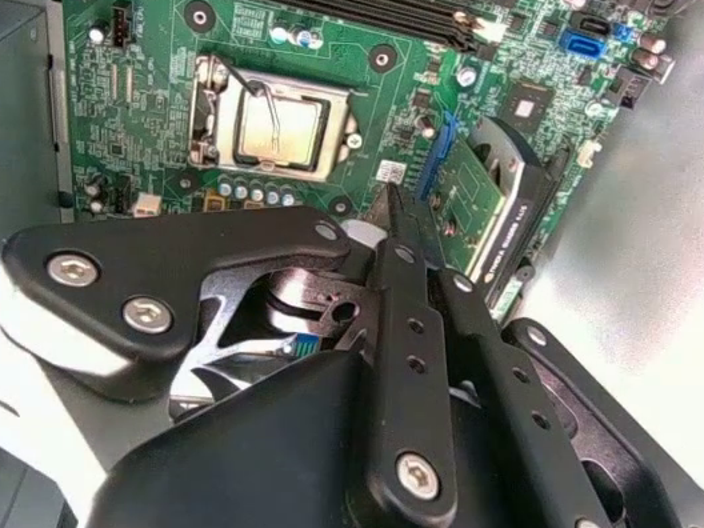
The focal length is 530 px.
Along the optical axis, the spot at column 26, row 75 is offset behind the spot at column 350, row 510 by 12.9 cm.
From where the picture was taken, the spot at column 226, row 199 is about 24.8 cm away.
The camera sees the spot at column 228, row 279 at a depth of 9.7 cm.
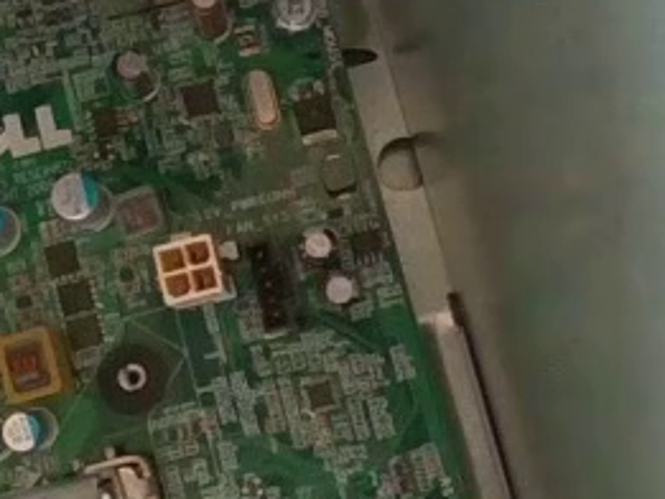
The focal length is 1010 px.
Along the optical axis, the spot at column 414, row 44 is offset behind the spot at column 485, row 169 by 3.1 cm.
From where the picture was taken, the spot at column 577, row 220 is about 8.8 cm away.
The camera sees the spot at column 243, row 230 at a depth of 17.7 cm.
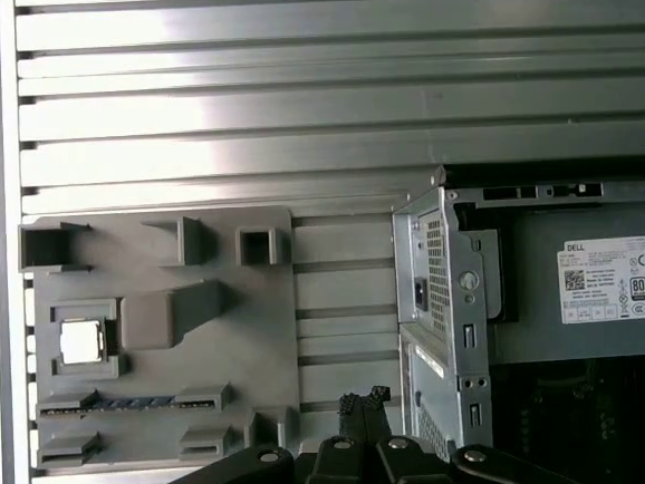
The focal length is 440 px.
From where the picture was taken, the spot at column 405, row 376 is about 35.3 cm away.
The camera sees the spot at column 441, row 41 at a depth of 38.9 cm.
